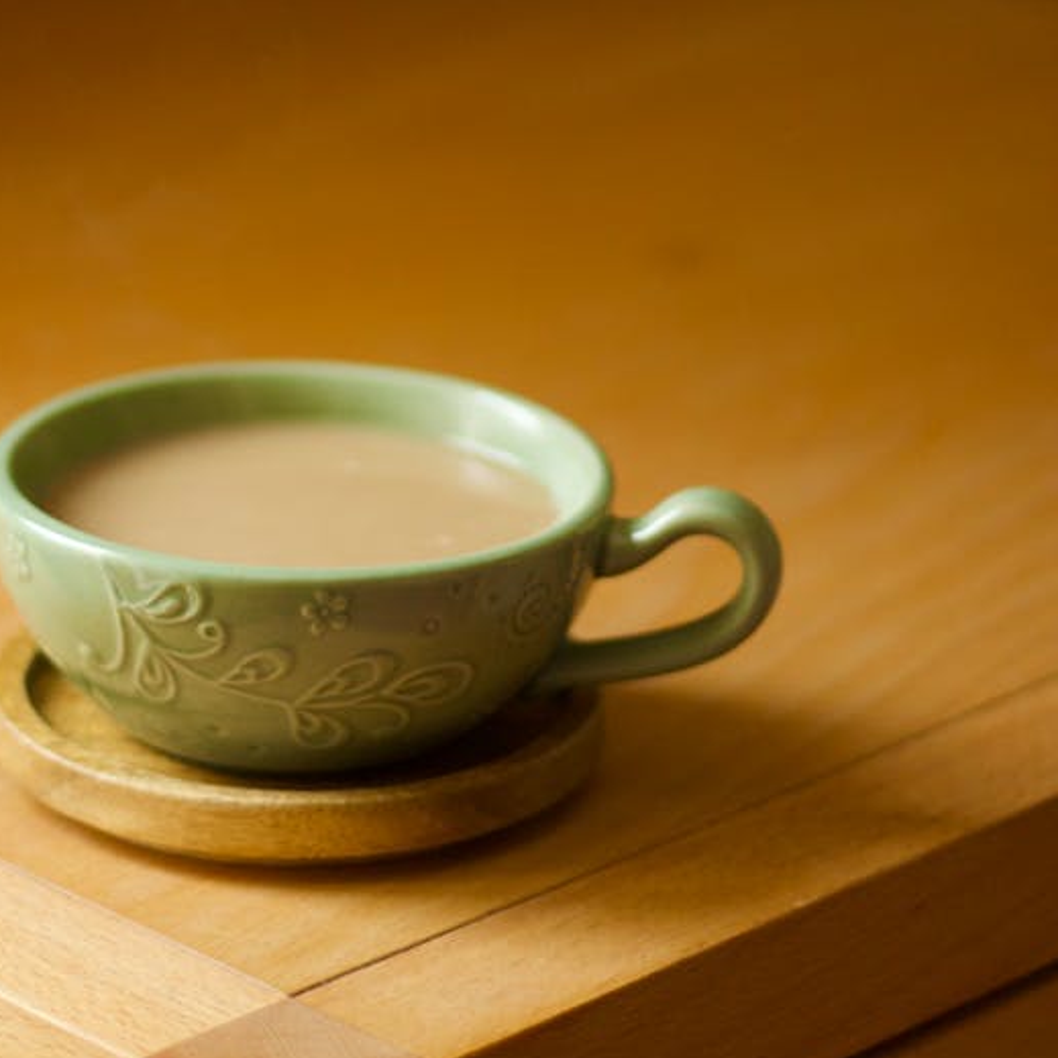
the cup handle breadth: 3.2 cm.
bigger in real life the cup handle or the wooden coaster: The wooden coaster.
longest side of the green ceramic cup: 13.4 cm.
